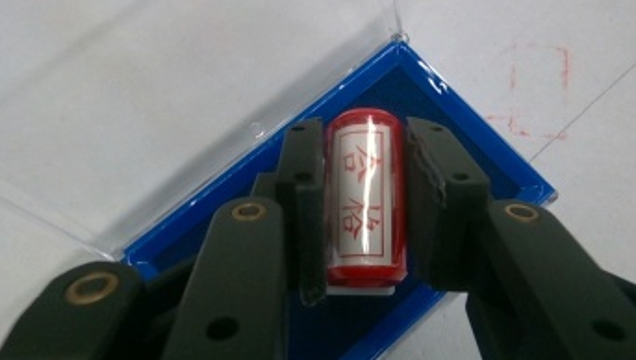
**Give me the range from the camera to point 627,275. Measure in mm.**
145 millimeters

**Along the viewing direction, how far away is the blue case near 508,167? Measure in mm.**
142 millimeters

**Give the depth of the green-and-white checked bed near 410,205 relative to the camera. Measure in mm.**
I don't see the green-and-white checked bed anywhere in the frame.

